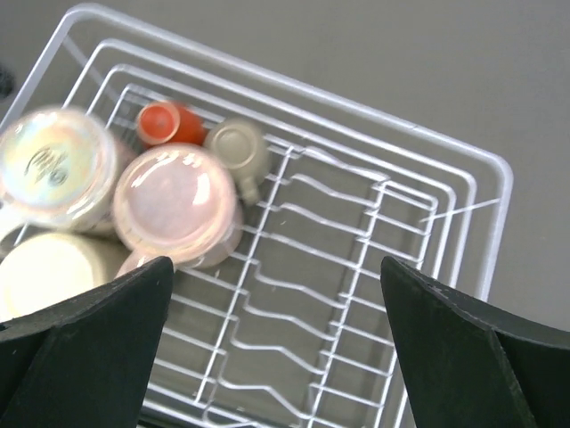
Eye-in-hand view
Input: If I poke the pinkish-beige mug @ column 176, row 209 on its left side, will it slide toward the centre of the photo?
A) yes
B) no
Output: A
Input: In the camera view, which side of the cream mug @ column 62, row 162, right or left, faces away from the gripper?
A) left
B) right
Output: A
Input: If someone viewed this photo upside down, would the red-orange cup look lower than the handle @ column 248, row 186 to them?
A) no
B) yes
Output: B
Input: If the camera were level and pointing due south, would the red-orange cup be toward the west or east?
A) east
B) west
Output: A
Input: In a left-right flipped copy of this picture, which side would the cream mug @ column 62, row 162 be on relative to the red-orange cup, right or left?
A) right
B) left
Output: A
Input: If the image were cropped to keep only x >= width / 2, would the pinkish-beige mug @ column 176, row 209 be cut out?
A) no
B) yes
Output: B
